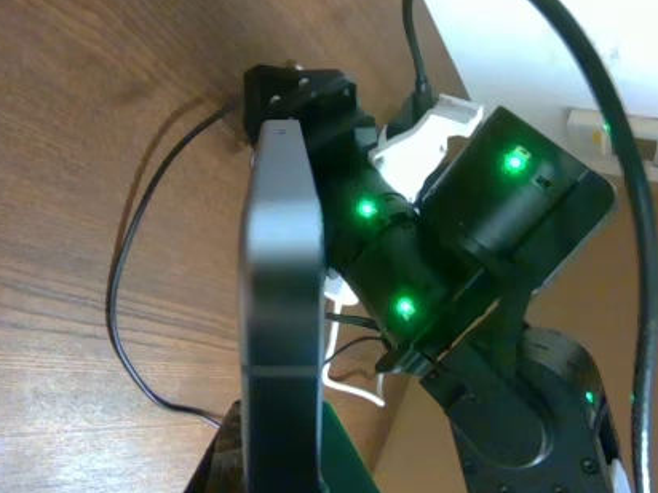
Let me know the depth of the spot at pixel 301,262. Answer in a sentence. The picture puts the spot at pixel 301,262 at a depth of 61 millimeters.
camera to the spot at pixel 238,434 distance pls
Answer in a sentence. The spot at pixel 238,434 lies at roughly 76 millimeters from the camera.
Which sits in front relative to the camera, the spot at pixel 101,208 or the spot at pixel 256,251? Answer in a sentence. Weighing the spot at pixel 101,208 against the spot at pixel 256,251 for camera distance, the nearer is the spot at pixel 256,251.
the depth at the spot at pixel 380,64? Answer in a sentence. Measured from the camera, the spot at pixel 380,64 is 545 millimeters away.
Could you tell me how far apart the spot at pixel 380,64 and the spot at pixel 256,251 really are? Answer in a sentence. Taking depth into account, the spot at pixel 380,64 and the spot at pixel 256,251 are 524 millimeters apart.
